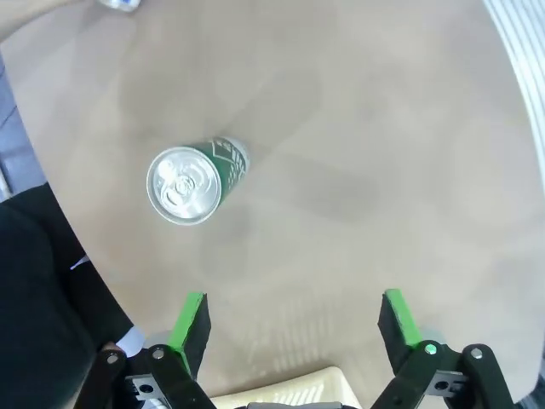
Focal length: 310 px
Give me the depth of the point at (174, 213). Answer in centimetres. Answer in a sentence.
From the viewpoint of this photo, the point at (174, 213) is 20.0 centimetres away.
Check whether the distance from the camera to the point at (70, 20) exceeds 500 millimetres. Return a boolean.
false
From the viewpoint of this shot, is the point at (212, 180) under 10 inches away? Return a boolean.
true
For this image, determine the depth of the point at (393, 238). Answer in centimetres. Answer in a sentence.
Looking through the camera, the point at (393, 238) is about 32.9 centimetres away.
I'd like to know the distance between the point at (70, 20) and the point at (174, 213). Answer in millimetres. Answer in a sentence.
The segment joining the point at (70, 20) and the point at (174, 213) has a length of 317 millimetres.
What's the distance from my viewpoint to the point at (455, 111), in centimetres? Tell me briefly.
The point at (455, 111) is at a depth of 28.3 centimetres.
